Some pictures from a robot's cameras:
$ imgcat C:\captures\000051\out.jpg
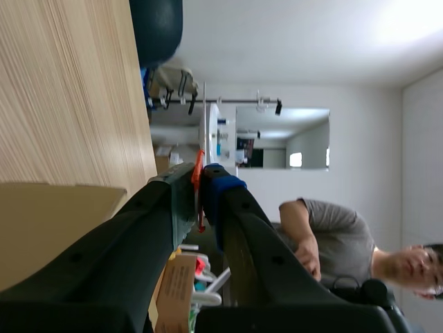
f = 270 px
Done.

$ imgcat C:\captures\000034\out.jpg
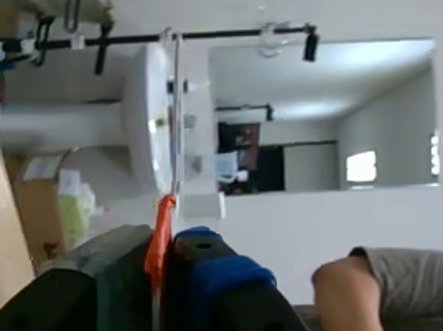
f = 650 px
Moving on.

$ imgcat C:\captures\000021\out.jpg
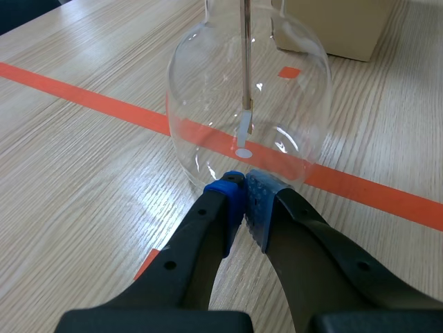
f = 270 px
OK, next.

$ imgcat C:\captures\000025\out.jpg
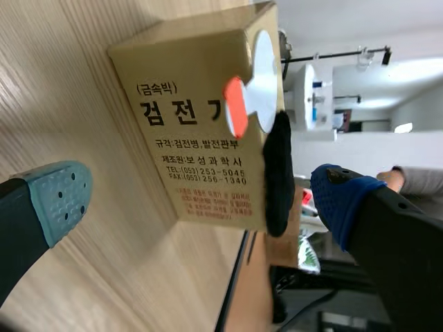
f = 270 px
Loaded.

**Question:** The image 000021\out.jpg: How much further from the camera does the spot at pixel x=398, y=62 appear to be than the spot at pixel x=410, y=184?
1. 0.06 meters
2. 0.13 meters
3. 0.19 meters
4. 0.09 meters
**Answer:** 4. 0.09 meters

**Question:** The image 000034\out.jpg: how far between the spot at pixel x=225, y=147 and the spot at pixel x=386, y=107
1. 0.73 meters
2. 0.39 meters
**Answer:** 1. 0.73 meters

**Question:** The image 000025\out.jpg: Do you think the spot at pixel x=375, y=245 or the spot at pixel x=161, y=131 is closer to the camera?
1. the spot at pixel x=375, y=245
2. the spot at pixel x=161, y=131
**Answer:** 1. the spot at pixel x=375, y=245

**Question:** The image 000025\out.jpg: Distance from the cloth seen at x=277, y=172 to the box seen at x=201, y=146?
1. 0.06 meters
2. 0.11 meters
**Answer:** 1. 0.06 meters

